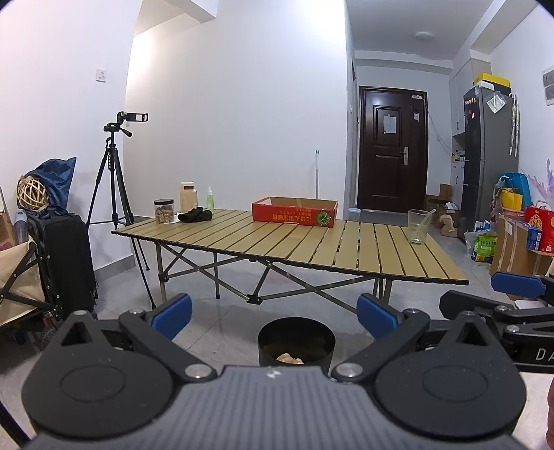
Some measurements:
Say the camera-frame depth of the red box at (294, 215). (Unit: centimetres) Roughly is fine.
Its depth is about 101 centimetres.
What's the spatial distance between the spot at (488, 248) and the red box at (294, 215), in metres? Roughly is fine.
About 2.13 metres.
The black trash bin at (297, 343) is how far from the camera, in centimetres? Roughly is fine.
It's about 80 centimetres away.
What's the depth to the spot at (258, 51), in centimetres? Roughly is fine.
About 210 centimetres.
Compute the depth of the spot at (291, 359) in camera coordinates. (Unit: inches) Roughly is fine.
Close to 31 inches.
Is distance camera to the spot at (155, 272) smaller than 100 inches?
Yes
